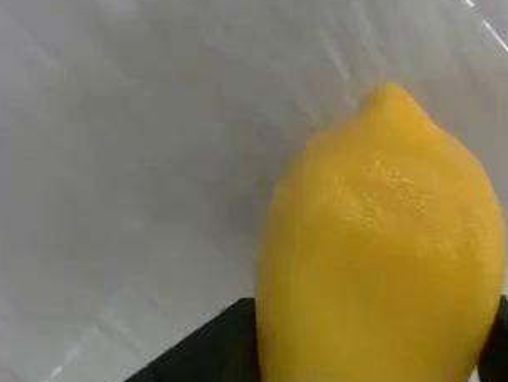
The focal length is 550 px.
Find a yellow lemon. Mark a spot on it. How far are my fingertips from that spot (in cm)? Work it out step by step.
Where the fingertips would meet: at (383, 330), depth ≈ 10.9 cm
Yellow lemon: at (384, 239), depth ≈ 9.0 cm
Ahead = object depth - fingertip depth = 9.0 - 10.9 = -1.9 cm
Right of the fingertips ≈ -0.2 cm
Down from the fingertips ≈ -1.8 cm
Distance = √(ahead² + right² + down²) = √((-1.9)² + (-0.2)² + (-1.8)²) = 2.6 cm
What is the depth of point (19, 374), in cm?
14.6
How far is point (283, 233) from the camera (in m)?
0.093
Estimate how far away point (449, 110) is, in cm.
12.2
